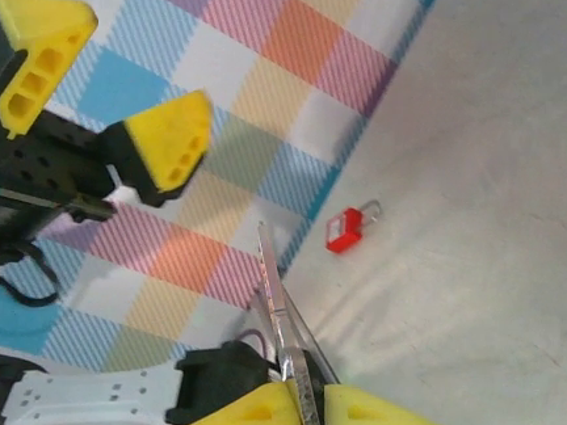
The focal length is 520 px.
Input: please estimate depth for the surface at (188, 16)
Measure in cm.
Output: approximately 65.6 cm
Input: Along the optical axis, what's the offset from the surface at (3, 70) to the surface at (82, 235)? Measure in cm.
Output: approximately 50.1 cm
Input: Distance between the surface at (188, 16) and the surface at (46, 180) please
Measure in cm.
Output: approximately 46.0 cm
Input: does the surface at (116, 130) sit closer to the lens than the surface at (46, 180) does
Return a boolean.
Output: false
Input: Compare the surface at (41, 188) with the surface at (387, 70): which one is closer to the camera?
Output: the surface at (41, 188)
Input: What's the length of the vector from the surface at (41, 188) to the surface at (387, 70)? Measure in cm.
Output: approximately 59.1 cm
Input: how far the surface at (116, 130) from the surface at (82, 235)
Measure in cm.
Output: approximately 41.4 cm
